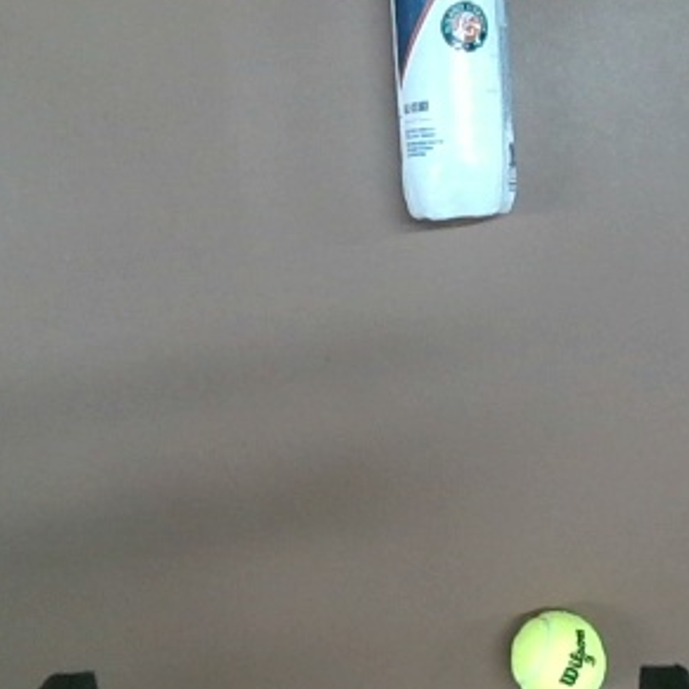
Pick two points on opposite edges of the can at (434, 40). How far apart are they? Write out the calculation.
True size ~ 7.1 cm
Endpoints: (393, 43), (506, 37)
Size in pixels = sqrt((506 - 393)**2 + (43 - 37)**2) = 113 px
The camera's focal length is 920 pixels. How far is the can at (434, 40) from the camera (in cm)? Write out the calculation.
Depth = focal length * true size / size in pixels = 920 * 7.1 / 113 = 57.8 cm
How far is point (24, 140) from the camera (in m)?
0.633
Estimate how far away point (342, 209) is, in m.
0.640
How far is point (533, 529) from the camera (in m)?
0.682
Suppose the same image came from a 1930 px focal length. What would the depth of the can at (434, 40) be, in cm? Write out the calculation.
Depth = focal length * true size / size in pixels = 1930 * 7.1 / 113 = 121.3 cm
